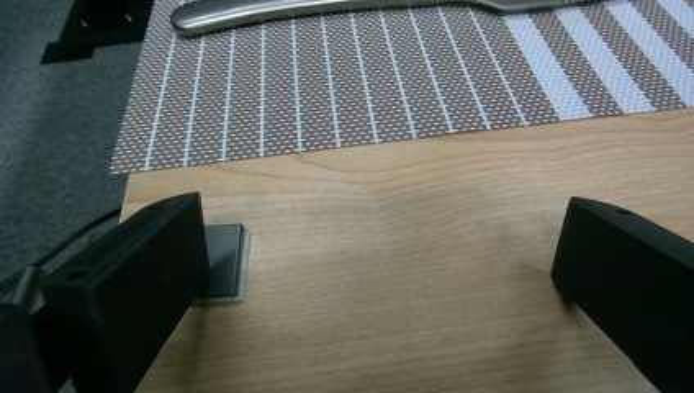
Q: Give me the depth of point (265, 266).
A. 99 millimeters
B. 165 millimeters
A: A. 99 millimeters
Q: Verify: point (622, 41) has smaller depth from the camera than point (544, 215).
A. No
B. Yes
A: A. No
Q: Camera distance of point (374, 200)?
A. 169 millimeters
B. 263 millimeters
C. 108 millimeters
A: C. 108 millimeters
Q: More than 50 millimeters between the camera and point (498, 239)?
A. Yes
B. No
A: A. Yes
